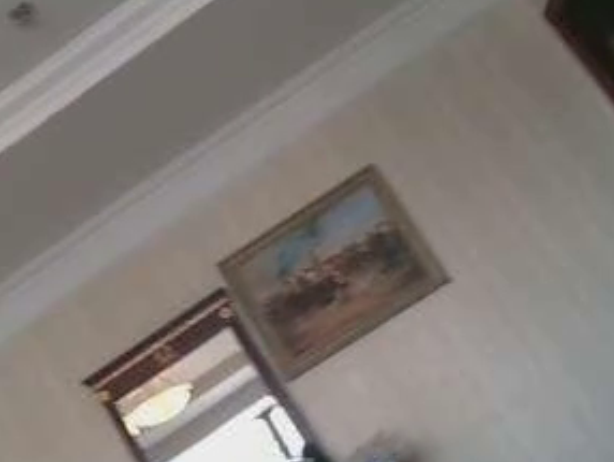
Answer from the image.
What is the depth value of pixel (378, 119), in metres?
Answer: 3.815 metres.
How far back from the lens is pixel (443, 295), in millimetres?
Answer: 3604 millimetres.
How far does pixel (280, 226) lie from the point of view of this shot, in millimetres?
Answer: 3749 millimetres.
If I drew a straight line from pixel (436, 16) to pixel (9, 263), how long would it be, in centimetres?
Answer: 219.6 centimetres.
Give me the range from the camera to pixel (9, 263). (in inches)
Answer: 145.2 inches.
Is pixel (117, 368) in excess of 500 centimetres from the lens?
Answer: No.
